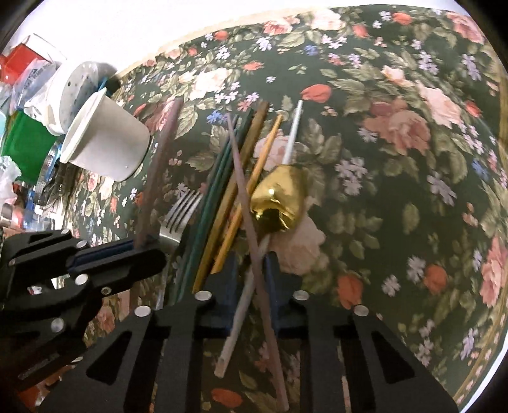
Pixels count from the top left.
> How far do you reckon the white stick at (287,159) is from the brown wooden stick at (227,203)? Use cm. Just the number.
5.5
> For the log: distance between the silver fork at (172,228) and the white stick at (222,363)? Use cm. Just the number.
11.7
